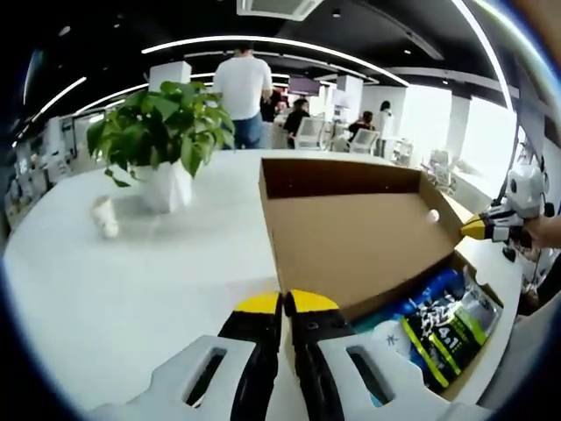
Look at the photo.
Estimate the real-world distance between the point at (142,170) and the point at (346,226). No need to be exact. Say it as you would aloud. Thirty-nine centimetres.
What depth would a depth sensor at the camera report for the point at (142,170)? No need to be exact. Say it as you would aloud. Twenty-nine centimetres.
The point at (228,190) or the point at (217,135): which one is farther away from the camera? The point at (228,190).
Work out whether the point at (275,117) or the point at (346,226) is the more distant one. The point at (275,117).
